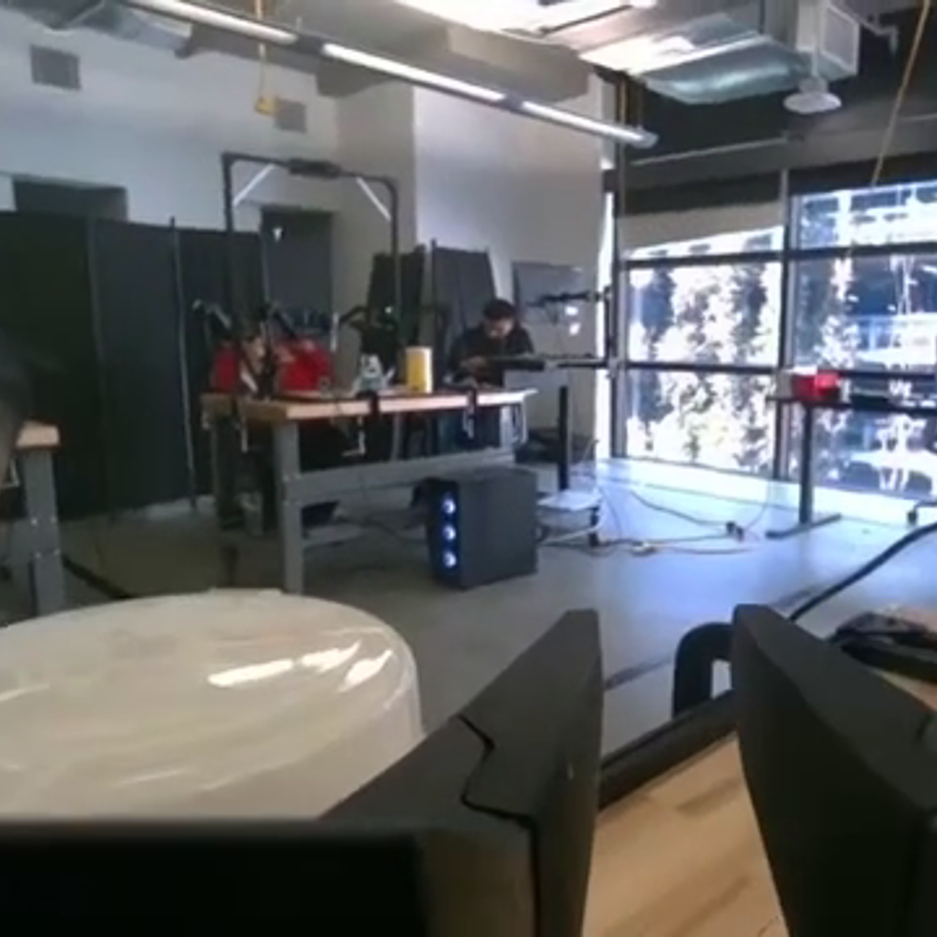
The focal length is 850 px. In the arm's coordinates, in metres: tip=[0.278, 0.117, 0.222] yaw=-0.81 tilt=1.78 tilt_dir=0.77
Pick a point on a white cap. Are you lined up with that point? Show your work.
White cap: pixel (217, 704)
Where the gripper would land if it went straight down: (657, 878)
Gap right in the image ≈ -0.074 m
Gap up in the image ≈ 0.034 m
Image right, in the arm's axes = (cos(yaw), sin(yaw)) = (cos(-0.81), sin(-0.81)) = (0.689, -0.724)
Image up, in the arm's axes = (-sin(yaw), cos(yaw)) = (0.724, 0.689)
Move = gap right * image right + gap up * image up = -0.074 * (0.689, -0.724) + 0.034 * (0.724, 0.689) = (-0.026, 0.077) m
Target = tip + move = (0.278, 0.117) + (-0.026, 0.077) = (0.252, 0.194) m
Length of the move = sqrt((-0.026)^2 + 0.077^2) = 0.081 m
Lined up (within 0.02 m)? 0.081 >= 0.02, so no
